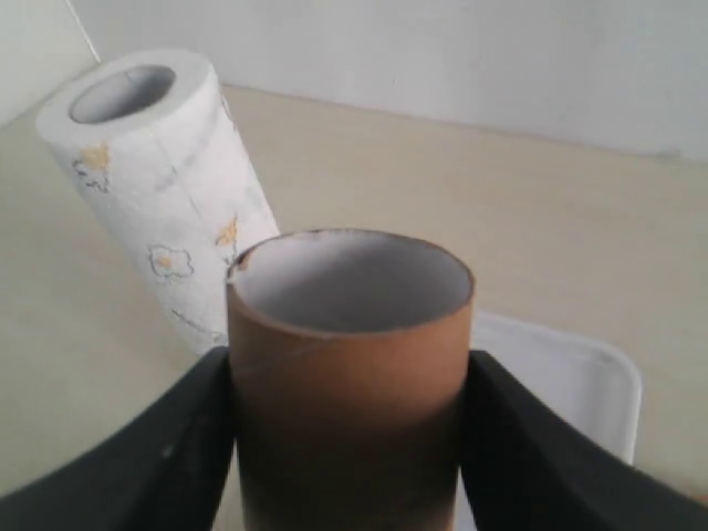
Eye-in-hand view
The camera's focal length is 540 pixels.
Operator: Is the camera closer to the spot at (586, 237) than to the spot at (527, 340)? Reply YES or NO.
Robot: NO
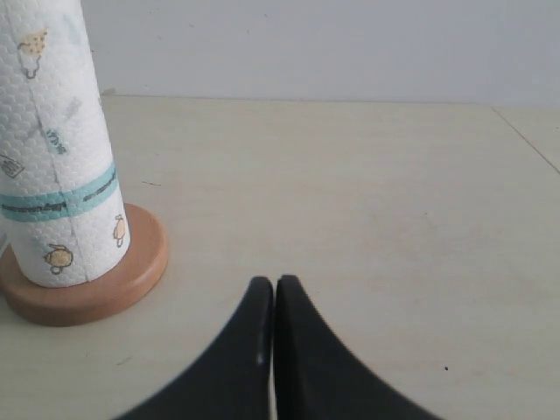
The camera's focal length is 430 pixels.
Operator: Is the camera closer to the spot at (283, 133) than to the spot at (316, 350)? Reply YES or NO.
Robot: NO
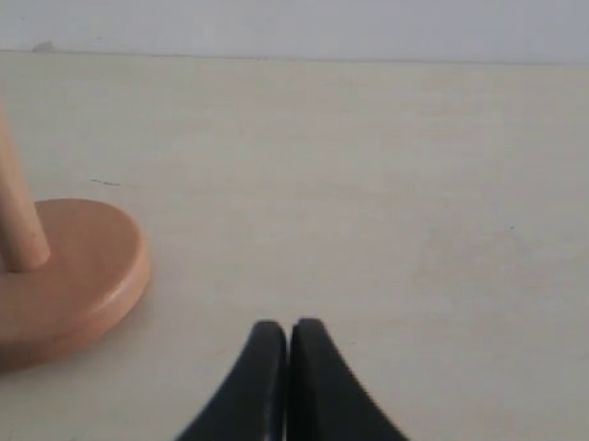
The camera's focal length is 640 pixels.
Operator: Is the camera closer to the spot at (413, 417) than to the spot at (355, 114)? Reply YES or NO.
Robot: YES
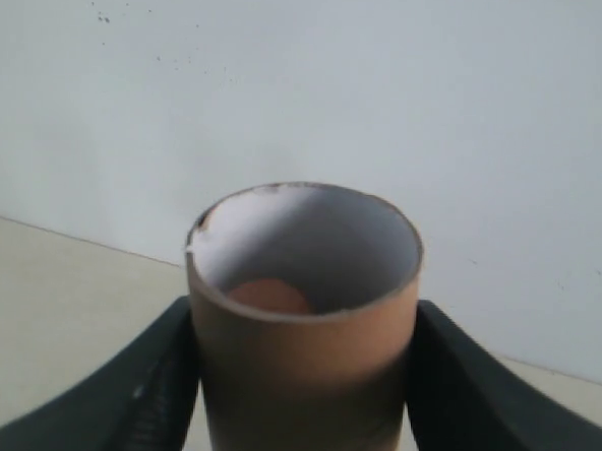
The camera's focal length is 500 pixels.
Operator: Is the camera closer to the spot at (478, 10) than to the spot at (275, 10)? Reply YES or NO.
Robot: YES
